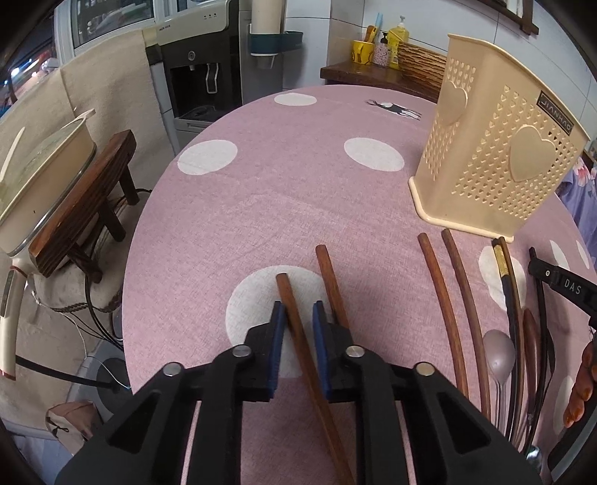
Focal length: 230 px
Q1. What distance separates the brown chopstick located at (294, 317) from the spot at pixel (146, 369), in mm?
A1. 100

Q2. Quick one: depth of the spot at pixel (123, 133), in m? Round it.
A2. 0.25

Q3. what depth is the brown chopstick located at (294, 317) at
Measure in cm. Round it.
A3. 13

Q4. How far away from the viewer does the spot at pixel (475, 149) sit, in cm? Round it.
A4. 11

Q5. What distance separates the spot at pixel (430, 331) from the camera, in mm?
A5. 121

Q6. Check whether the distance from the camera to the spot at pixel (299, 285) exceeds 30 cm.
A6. nope

